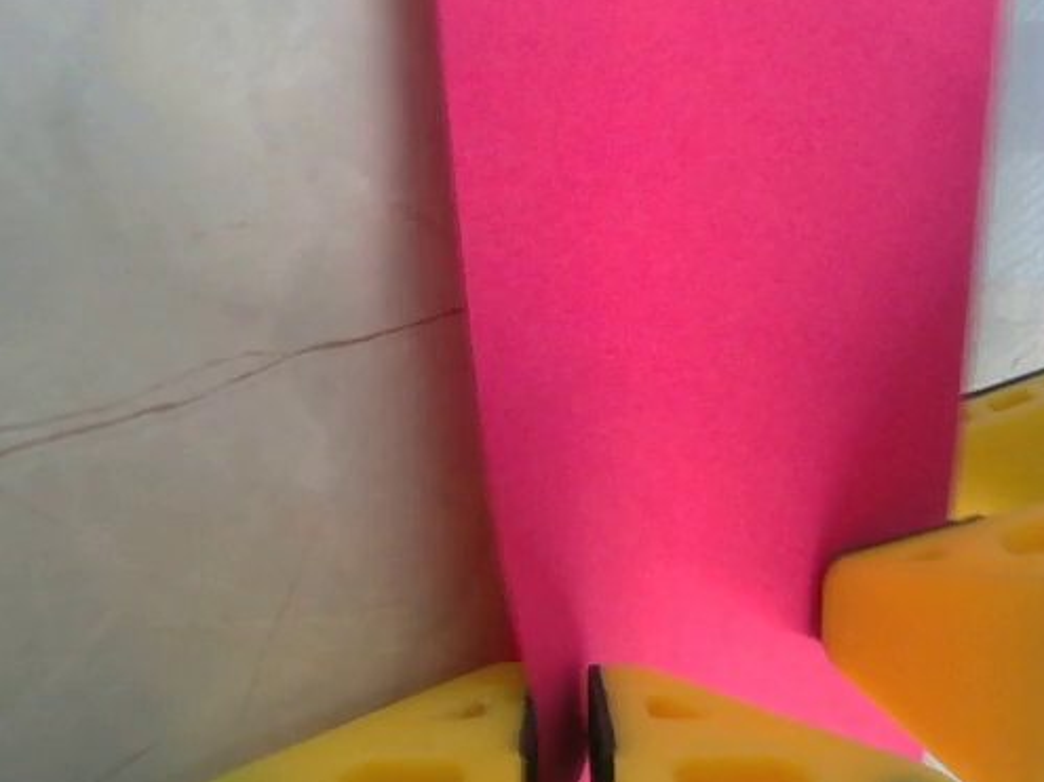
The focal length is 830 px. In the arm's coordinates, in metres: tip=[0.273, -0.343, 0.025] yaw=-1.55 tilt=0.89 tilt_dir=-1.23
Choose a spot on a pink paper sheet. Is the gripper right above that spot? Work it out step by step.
Pink paper sheet: pixel (720, 91)
Going straight down, the gripper lands at: (566, 707)
Gap right in the image ≈ 0.020 m
Gap up in the image ≈ 0.067 m
Image right, in the arm's axes = (cos(yaw), sin(yaw)) = (cos(-1.55), sin(-1.55)) = (0.021, -1.000)
Image up, in the arm's axes = (-sin(yaw), cos(yaw)) = (1.000, 0.021)
Move = gap right × image right + gap up × image up = 0.020 × (0.021, -1.000) + 0.067 × (1.000, 0.021) = (0.067, -0.019) m
Goal = tip + move = (0.273, -0.343) + (0.067, -0.019) = (0.340, -0.362) m
Length of the move = √(0.067² + (-0.019)²) = 0.070 m
Lined up (within 0.02 m)? 0.070 ≥ 0.02, so no
